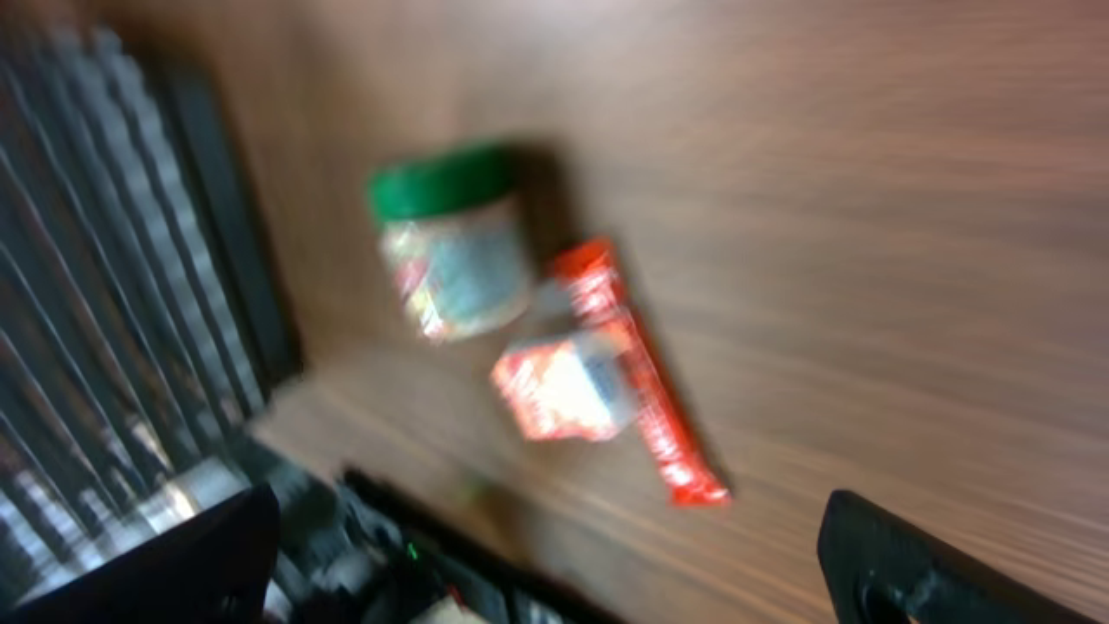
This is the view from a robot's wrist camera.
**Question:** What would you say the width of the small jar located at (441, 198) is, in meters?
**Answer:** 0.065 meters.

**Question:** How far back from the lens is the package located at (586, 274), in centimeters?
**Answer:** 27.5 centimeters.

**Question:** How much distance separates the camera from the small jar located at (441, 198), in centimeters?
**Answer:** 24.2 centimeters.

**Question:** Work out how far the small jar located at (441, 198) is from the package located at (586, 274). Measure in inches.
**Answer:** 3.1 inches.

